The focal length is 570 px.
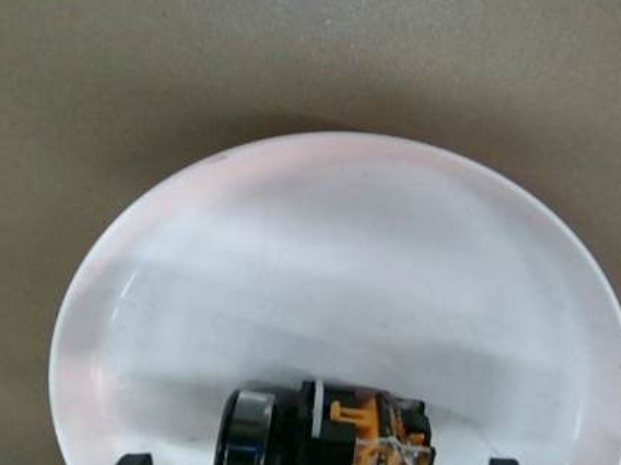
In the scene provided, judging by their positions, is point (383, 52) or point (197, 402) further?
point (197, 402)

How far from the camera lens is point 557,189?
0.558ft

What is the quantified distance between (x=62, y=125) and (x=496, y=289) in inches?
5.68

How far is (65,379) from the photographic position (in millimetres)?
185

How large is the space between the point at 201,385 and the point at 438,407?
8.2cm

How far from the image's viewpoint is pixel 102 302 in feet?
0.603

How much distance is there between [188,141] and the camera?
0.179m

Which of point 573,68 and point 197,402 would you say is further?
point 197,402

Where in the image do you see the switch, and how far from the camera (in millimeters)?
(328, 455), 168 millimeters

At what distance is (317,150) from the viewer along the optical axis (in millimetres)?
160

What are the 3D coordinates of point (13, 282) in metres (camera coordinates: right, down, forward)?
(-0.099, 0.017, 0.199)

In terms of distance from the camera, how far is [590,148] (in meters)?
0.166

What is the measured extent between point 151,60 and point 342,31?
57 millimetres

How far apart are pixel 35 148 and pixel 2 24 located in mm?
36

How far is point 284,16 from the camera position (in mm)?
167

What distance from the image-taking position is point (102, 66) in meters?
0.176

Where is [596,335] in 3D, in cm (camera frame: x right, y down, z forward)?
(8.9, 3.2, 16.7)

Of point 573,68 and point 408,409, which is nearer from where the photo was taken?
point 573,68
